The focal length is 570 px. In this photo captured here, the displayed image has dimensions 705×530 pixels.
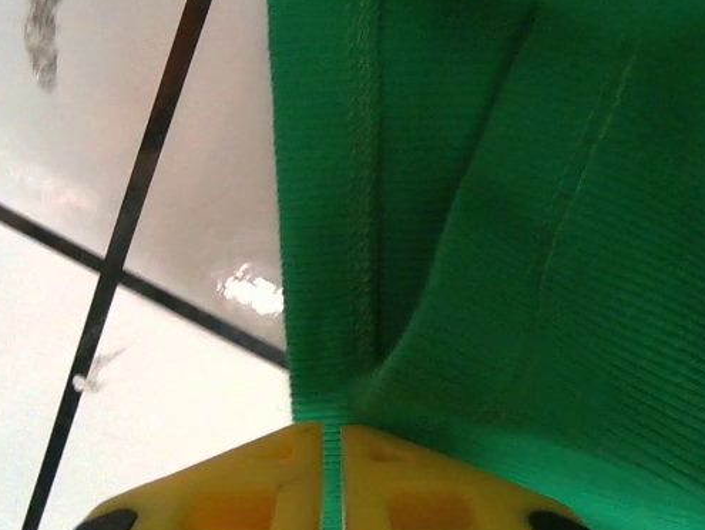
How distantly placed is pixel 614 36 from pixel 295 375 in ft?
0.23

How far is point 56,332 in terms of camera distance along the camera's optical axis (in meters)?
0.11

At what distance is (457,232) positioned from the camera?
0.09m

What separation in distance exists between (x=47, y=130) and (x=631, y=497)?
114 millimetres

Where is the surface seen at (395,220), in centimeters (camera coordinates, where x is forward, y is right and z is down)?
(8.9, 0.7, -0.7)

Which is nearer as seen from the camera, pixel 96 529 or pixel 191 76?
pixel 96 529

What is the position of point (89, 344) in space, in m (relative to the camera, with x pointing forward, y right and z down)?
(0.114, -0.054, 0.016)

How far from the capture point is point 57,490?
0.13m

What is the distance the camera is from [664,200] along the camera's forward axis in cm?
8.0

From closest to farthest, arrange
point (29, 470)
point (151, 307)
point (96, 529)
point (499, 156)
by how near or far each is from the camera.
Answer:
point (96, 529), point (499, 156), point (151, 307), point (29, 470)

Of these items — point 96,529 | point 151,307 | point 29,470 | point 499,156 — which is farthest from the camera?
point 29,470

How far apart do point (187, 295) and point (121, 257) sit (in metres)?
0.01

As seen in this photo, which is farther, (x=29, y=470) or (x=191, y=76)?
(x=29, y=470)

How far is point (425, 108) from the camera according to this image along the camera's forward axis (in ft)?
0.28

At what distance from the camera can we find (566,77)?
0.08 metres

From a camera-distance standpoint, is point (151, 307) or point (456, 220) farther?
point (151, 307)

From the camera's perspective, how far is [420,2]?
0.08 metres

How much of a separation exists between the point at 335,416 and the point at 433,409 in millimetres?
17

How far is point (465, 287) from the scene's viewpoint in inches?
3.37

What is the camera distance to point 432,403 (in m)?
0.09

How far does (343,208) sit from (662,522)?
2.67 inches

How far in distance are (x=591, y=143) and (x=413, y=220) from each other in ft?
0.09

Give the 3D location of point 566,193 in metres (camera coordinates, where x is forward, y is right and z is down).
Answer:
(0.082, 0.031, -0.010)
